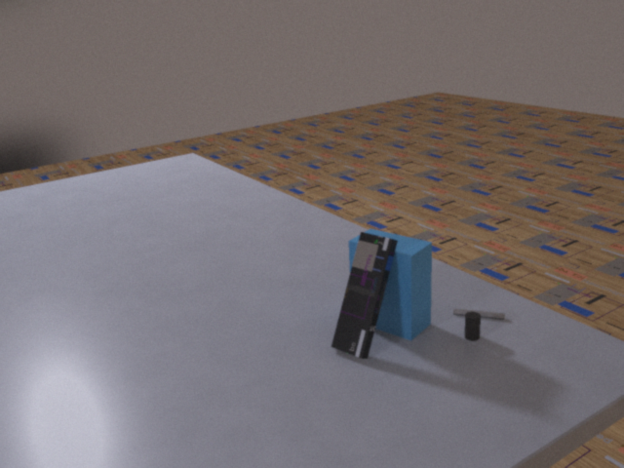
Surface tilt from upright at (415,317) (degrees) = 0
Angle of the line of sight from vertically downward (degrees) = 68
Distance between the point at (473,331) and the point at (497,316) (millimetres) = 62
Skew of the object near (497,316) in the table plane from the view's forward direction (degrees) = 71
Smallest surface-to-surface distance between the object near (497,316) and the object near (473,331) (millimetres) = 38
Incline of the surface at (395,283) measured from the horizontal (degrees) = 90
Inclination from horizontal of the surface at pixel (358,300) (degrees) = 61
